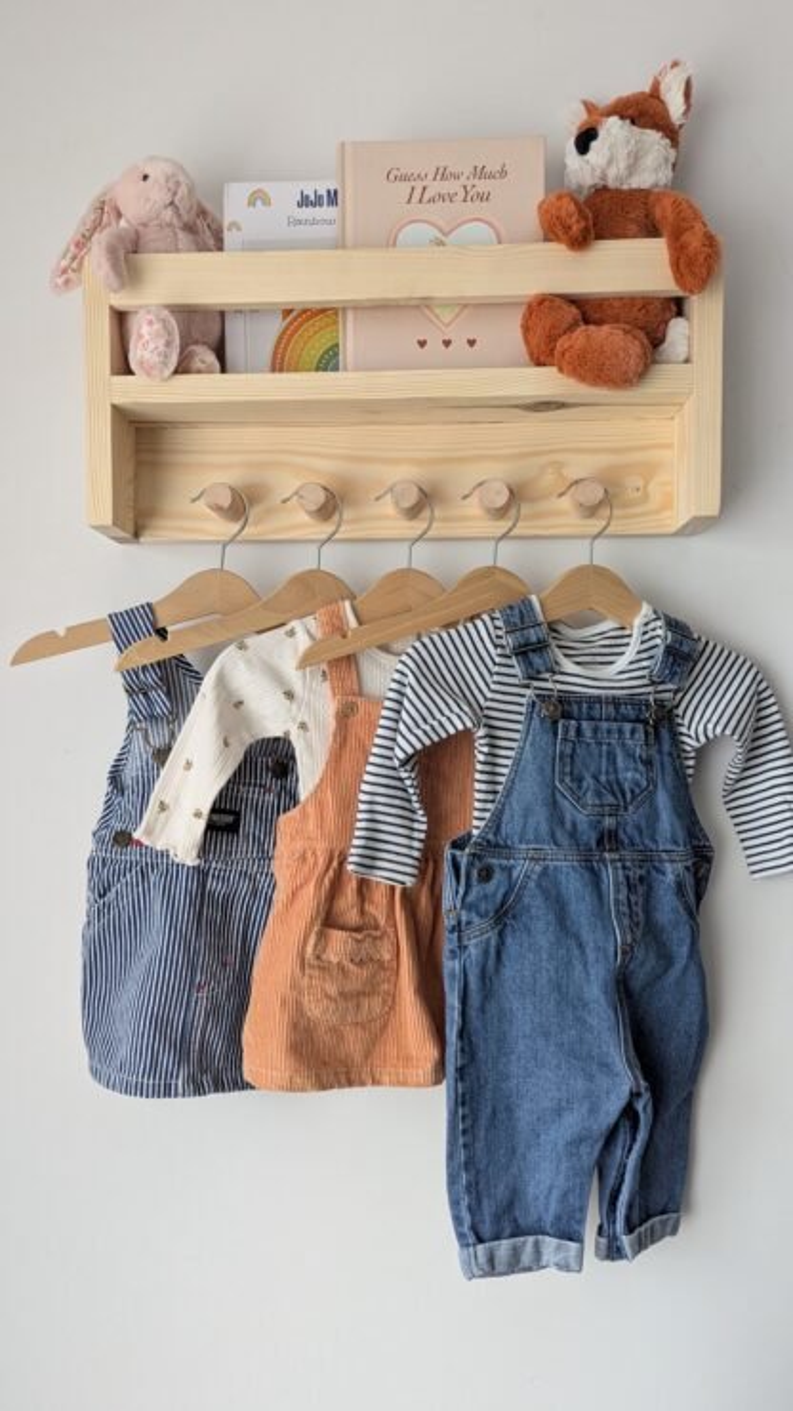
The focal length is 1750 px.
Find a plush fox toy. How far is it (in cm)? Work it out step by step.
Pixel: (622, 210)
Edge pixels: (599, 386), (668, 65)
Span in the image = sqrt((668 - 599)**2 + (386 - 65)**2) = 328 px
Physical span ~ 26.8 cm
Distance = focal length * physical span / span in the image = 1750 * 26.8 / 328 = 143.0 cm
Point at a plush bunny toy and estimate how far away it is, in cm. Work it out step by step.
Pixel: (149, 229)
Edge pixels: (128, 168), (174, 370)
Span in the image = sqrt((174 - 128)**2 + (370 - 168)**2) = 207 px
Physical span ~ 17.0 cm
Distance = focal length * physical span / span in the image = 1750 * 17.0 / 207 = 143.7 cm
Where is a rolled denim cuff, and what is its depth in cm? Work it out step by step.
Pixel: (521, 1257)
Edge pixels: (460, 1261), (582, 1251)
Span in the image = sqrt((582 - 460)**2 + (1261 - 1251)**2) = 122 px
Physical span ~ 10.1 cm
Distance = focal length * physical span / span in the image = 1750 * 10.1 / 122 = 144.9 cm
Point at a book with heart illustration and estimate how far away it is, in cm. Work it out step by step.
Pixel: (437, 218)
Edge pixels: (418, 367), (454, 140)
Span in the image = sqrt((454 - 418)**2 + (367 - 140)**2) = 230 px
Physical span ~ 18.9 cm
Distance = focal length * physical span / span in the image = 1750 * 18.9 / 230 = 143.8 cm
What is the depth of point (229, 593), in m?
1.50
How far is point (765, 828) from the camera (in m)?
1.50
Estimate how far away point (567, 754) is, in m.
1.45
